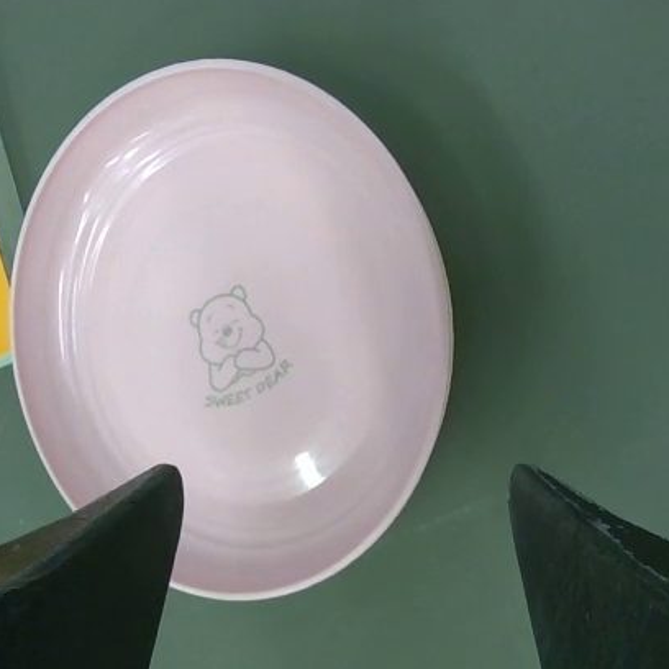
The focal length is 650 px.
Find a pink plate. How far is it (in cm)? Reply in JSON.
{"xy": [232, 310], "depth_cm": 26.2}
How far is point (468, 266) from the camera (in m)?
0.236
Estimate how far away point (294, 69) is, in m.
0.250
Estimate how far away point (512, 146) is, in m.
0.225
